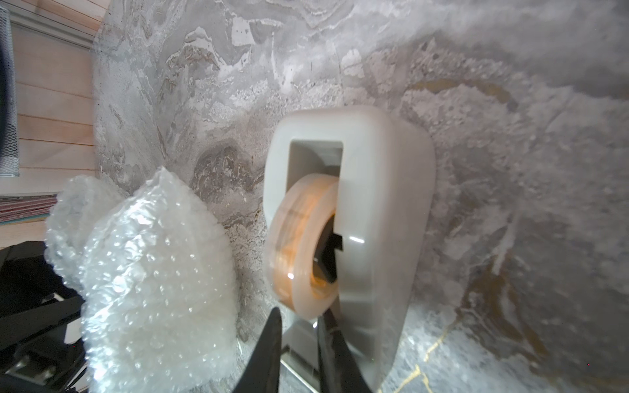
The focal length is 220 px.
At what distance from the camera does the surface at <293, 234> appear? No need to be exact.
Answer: ~7cm
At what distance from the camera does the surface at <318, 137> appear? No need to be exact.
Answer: ~7cm
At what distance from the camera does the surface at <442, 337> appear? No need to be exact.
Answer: ~10cm
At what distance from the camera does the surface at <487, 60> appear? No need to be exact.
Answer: ~8cm
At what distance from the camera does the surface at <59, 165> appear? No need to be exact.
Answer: ~58cm
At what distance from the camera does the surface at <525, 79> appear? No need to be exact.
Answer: ~8cm
